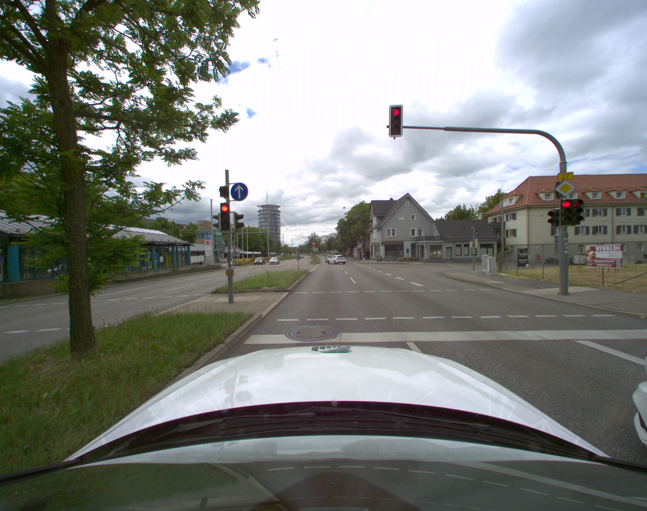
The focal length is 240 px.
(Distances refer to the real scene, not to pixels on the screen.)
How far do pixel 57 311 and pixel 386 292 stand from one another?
11223 mm

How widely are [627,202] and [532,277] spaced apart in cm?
4706

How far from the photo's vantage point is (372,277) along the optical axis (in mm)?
16087

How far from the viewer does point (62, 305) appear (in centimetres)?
901

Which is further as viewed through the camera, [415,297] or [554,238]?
[554,238]

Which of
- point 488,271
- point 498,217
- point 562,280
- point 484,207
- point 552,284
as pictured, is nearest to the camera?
point 552,284

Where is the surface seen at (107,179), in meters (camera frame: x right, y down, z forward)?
(-2.90, -0.96, 3.18)

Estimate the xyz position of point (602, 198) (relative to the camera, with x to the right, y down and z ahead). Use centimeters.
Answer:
(4523, -901, 3992)

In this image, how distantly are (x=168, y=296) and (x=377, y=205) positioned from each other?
42855 millimetres

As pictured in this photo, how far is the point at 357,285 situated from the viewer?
38.6ft

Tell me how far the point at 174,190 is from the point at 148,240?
904 millimetres

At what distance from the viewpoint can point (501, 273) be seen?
1571cm

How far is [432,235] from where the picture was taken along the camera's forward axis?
129 feet

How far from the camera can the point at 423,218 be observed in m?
43.6

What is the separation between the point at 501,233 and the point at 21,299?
193 ft

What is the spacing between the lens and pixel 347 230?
6077 centimetres

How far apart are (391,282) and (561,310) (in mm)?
7209

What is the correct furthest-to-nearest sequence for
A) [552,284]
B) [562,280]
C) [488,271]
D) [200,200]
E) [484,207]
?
1. [484,207]
2. [488,271]
3. [562,280]
4. [552,284]
5. [200,200]

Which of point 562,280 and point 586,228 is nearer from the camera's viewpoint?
point 562,280

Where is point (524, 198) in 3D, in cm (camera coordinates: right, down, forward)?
(3346, -931, 4123)

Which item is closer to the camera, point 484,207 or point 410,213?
point 410,213

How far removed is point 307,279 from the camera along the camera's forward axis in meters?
14.6

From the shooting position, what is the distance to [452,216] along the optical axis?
5104 centimetres
